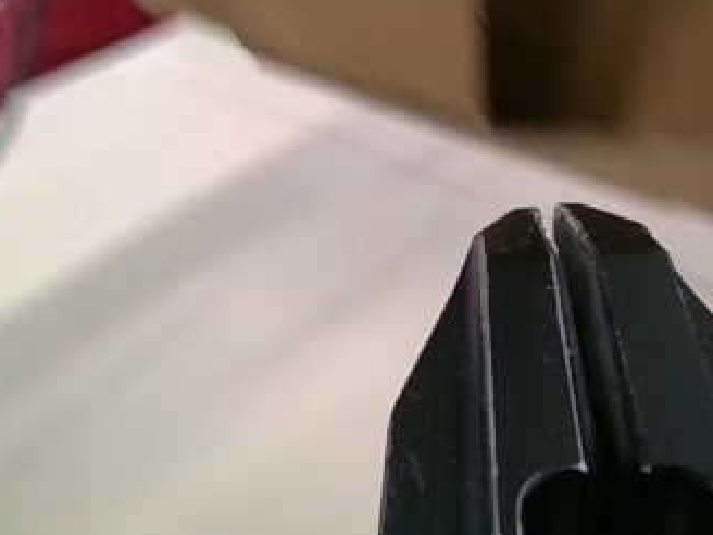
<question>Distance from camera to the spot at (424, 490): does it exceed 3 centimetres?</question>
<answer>yes</answer>
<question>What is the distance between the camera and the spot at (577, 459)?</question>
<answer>6.0 centimetres</answer>
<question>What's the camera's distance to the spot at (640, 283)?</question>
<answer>7.2 centimetres</answer>
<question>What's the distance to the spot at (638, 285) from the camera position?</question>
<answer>7.1 centimetres</answer>
